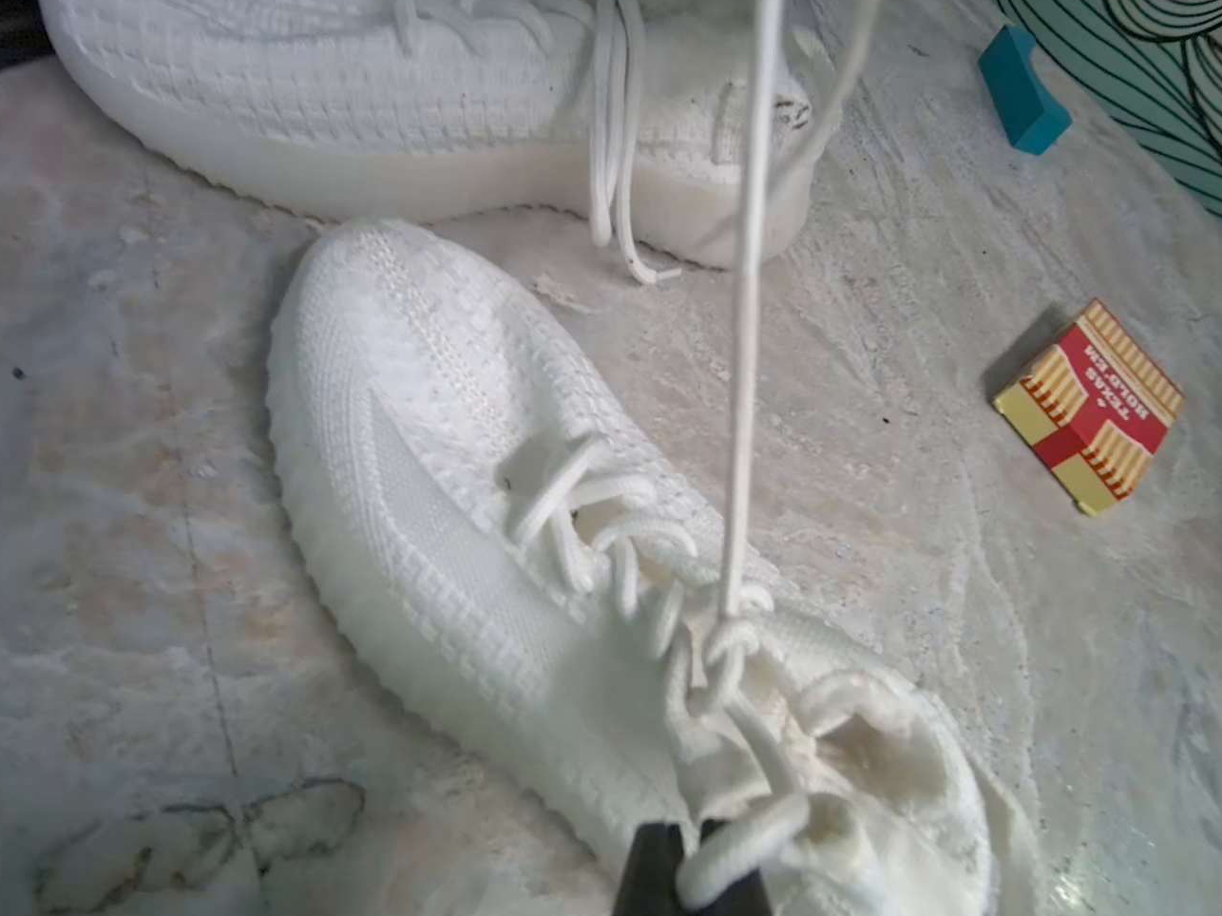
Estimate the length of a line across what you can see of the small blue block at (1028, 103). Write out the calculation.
Actual size ≈ 8.1 cm
Endpoints: (996, 35), (1048, 147)
Size in pixels = √((1048 - 996)² + (147 - 35)²) = 123 px
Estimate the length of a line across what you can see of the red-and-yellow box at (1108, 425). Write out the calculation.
Actual size ≈ 6.7 cm
Endpoints: (1044, 352), (1147, 469)
Size in pixels = √((1147 - 1044)² + (469 - 352)²) = 156 px
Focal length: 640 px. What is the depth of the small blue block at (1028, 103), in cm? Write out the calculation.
Depth = focal length · actual size / size in pixels = 640 · 8.1 / 123 = 42.1 cm
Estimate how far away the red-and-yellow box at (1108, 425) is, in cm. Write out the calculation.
Depth = focal length · actual size / size in pixels = 640 · 6.7 / 156 = 27.5 cm
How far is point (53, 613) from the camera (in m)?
0.14
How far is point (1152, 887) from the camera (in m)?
0.23
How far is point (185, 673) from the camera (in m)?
0.15
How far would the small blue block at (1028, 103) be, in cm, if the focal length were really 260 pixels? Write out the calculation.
Depth = focal length · actual size / size in pixels = 260 · 8.1 / 123 = 17.1 cm
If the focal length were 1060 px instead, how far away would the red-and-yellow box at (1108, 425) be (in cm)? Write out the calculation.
Depth = focal length · actual size / size in pixels = 1060 · 6.7 / 156 = 45.5 cm
